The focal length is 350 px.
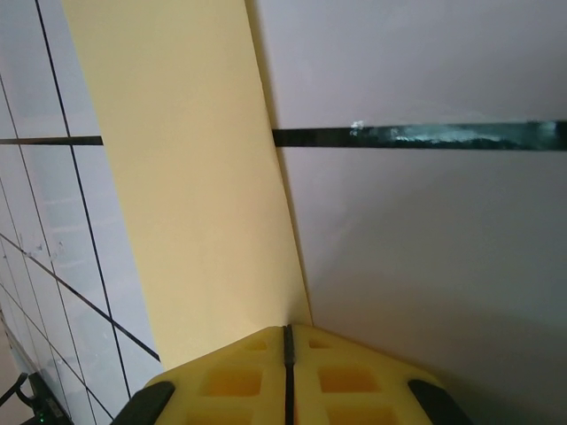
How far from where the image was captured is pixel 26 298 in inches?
15.17

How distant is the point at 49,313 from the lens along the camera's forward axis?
0.318 metres

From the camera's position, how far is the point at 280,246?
8.8 cm

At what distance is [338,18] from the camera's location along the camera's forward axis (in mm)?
63

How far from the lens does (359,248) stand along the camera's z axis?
0.239 ft

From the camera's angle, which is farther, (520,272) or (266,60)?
(266,60)

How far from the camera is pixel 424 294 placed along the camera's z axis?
0.066 metres

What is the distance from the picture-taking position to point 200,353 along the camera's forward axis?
13.4 centimetres

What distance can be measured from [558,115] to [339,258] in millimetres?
45

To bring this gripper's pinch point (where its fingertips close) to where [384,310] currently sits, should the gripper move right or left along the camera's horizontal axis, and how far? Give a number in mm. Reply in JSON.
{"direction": "right", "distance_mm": 19}

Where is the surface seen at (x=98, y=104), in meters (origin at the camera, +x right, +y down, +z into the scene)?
(-0.073, -0.044, 0.137)

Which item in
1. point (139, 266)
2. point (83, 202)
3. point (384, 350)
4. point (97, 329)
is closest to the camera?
point (384, 350)

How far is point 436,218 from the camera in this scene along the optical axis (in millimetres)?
61

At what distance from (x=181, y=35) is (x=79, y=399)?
360mm

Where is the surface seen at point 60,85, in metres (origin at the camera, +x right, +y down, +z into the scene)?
(-0.102, -0.060, 0.158)

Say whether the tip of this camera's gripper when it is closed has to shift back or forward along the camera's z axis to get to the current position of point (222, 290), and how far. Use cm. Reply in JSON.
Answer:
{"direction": "forward", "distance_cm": 1.9}

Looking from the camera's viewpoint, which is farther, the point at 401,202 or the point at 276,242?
the point at 276,242

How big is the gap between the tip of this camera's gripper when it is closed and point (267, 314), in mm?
11

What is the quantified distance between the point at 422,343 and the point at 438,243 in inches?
0.85

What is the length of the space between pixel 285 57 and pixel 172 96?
44mm

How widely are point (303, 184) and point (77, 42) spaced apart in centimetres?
11.9

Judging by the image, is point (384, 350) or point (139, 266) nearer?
point (384, 350)

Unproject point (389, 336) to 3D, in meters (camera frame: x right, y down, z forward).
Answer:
(0.022, 0.025, 0.074)

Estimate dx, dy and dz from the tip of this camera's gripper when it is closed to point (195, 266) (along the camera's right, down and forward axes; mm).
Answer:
(-32, -17, 27)

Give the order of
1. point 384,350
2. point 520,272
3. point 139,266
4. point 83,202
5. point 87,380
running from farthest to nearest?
point 87,380 → point 83,202 → point 139,266 → point 384,350 → point 520,272

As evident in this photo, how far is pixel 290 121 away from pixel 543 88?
0.045 m

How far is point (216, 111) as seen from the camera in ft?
0.299
